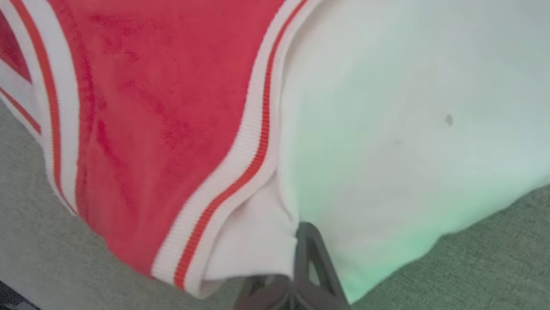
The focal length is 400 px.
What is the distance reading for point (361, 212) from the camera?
0.12 metres

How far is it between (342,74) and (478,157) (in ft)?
0.16

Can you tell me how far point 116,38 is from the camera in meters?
0.15

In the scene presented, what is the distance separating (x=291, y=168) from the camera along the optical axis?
12.3cm

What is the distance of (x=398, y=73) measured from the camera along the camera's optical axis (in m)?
0.12

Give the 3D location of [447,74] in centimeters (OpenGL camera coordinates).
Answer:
(5.1, 2.4, -11.9)

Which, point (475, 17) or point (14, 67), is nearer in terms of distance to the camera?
point (475, 17)

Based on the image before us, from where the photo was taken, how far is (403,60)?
0.12 meters

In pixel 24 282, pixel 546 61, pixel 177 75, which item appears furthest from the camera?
pixel 24 282

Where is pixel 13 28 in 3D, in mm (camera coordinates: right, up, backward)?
(-100, 48, -157)

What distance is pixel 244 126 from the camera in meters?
0.13

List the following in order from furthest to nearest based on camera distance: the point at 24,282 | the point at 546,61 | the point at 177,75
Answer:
the point at 24,282
the point at 177,75
the point at 546,61

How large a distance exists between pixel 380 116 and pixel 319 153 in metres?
0.02

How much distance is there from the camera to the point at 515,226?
12.1 centimetres

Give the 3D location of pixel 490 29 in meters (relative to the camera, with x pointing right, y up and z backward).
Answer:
(0.063, 0.037, -0.116)

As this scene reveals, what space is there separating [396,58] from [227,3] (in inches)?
2.39

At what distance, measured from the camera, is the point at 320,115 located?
0.411 ft

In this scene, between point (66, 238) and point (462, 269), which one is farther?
point (66, 238)

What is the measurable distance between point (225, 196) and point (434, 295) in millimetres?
77

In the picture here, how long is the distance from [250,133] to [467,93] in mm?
66

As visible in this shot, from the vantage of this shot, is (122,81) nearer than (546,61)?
No

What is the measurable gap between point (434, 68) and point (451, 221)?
4.7 cm

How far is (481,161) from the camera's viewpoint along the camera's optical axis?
0.12 meters
